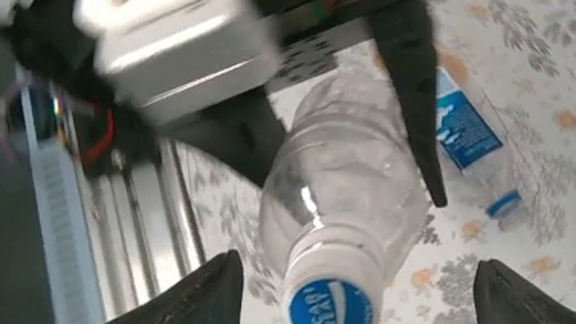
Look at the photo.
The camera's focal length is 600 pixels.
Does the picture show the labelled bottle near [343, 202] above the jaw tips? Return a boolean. True.
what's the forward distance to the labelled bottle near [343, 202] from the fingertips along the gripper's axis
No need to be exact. Around 0.05 m.
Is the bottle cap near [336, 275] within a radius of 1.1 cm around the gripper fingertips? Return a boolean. False
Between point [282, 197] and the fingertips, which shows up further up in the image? Point [282, 197].
